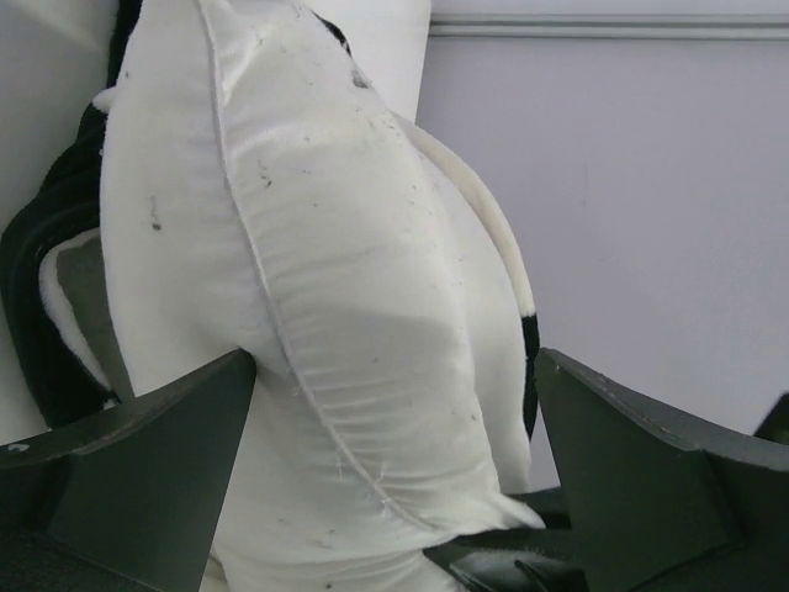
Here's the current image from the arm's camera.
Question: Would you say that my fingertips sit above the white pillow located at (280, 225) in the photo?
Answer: No

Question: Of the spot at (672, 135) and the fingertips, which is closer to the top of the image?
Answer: The spot at (672, 135)

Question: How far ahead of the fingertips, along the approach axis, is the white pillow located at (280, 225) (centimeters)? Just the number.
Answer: 2.2

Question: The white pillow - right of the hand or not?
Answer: No

